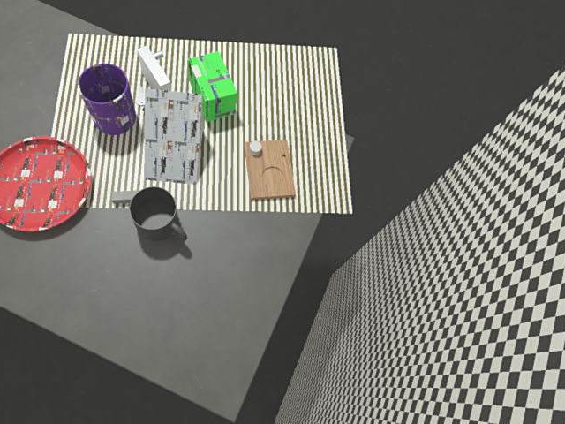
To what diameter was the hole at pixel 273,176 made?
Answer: 4cm
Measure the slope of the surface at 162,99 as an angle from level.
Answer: 45 degrees
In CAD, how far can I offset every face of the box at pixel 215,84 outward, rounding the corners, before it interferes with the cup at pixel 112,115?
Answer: 13cm
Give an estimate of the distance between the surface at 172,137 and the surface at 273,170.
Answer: 20cm
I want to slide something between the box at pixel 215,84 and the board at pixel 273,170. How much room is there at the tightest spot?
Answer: 7cm
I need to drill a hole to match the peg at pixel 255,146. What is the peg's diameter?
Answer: 2cm
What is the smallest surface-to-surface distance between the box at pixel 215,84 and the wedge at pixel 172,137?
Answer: 2cm
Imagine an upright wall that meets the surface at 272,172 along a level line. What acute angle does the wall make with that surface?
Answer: 88 degrees
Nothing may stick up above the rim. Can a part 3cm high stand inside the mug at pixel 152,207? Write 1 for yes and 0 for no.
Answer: 1
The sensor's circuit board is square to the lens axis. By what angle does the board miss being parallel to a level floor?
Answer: 23 degrees
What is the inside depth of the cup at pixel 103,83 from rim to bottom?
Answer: 11cm
